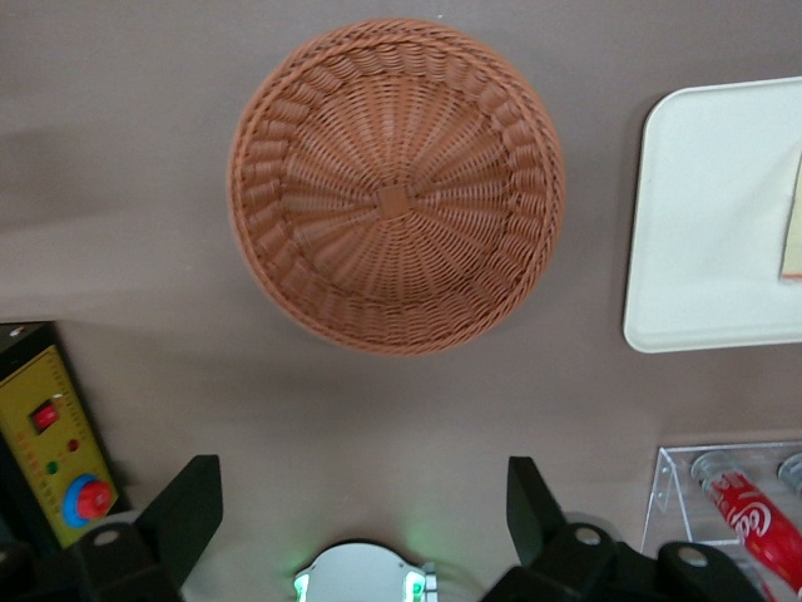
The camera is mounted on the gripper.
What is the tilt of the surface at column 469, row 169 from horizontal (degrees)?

4°.

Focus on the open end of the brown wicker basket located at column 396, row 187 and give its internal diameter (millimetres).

272mm.

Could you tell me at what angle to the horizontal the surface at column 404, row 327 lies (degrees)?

57°.

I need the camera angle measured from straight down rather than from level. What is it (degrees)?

24°.

